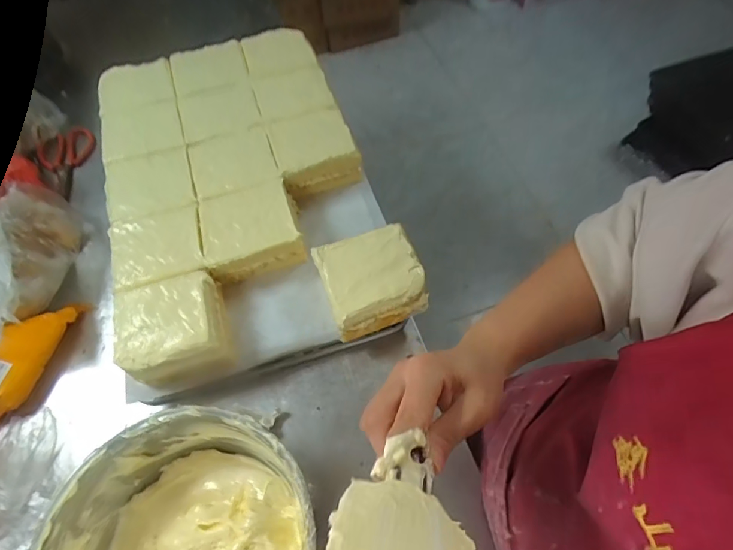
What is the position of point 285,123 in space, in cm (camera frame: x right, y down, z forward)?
(-12.7, -23.6, 69.7)

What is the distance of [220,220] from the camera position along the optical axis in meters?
0.615

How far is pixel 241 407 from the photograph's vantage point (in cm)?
57.2

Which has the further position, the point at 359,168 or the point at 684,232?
the point at 359,168

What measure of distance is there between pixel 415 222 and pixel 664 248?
1.287m

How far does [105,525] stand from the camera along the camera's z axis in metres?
0.490

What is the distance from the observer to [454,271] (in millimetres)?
1584

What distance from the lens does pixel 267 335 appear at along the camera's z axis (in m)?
0.602

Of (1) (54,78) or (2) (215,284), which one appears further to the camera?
(1) (54,78)

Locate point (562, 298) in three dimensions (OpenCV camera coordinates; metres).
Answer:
(0.155, 0.018, 0.353)

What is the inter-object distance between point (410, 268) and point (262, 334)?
0.218 m

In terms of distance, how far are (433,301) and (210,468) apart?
3.832 feet

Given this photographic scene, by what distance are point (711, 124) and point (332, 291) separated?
1312mm

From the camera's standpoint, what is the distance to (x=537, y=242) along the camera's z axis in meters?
1.638

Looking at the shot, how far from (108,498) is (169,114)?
54.8 cm

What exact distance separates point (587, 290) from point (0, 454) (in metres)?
0.696

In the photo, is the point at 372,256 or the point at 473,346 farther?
the point at 372,256

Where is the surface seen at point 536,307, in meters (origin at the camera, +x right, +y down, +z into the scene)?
(0.133, 0.025, 0.350)

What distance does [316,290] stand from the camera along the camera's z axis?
0.598m

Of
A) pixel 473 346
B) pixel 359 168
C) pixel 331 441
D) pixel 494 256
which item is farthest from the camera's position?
pixel 494 256

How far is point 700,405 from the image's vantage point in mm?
241

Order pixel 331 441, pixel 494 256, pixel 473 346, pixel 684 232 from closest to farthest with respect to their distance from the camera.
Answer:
pixel 684 232 < pixel 473 346 < pixel 331 441 < pixel 494 256

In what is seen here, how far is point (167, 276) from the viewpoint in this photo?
57.9 cm
